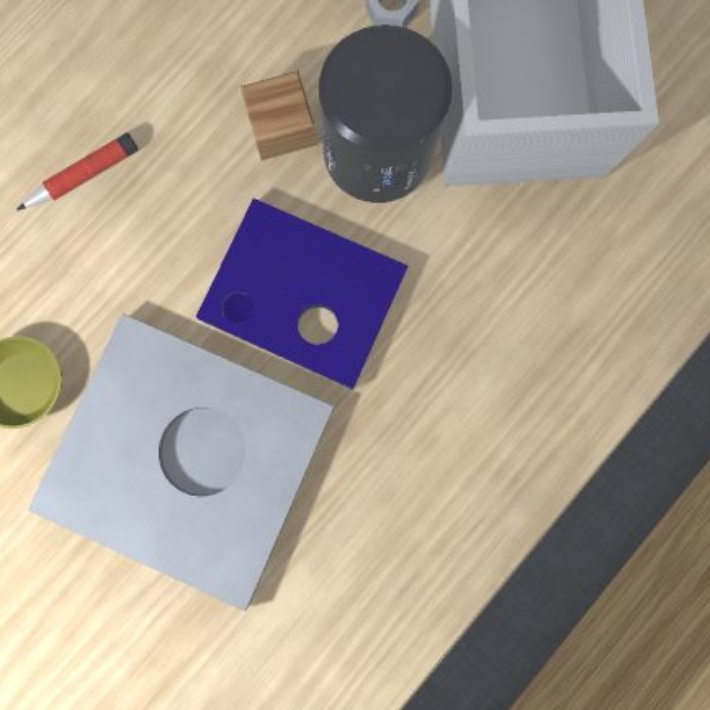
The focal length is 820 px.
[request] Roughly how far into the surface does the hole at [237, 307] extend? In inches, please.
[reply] 0.3 inches
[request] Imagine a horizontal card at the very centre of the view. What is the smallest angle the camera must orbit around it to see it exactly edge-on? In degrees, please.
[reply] 84 degrees
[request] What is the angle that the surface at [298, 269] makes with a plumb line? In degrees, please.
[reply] 90 degrees
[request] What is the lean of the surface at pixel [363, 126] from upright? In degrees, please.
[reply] 89 degrees
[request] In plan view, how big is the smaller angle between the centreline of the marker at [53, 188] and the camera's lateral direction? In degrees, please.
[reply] 32 degrees
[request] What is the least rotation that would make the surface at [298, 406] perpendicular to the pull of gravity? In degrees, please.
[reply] 0 degrees
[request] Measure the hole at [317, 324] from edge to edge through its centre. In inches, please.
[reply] 1.0 inches
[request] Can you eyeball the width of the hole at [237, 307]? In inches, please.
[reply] 0.8 inches
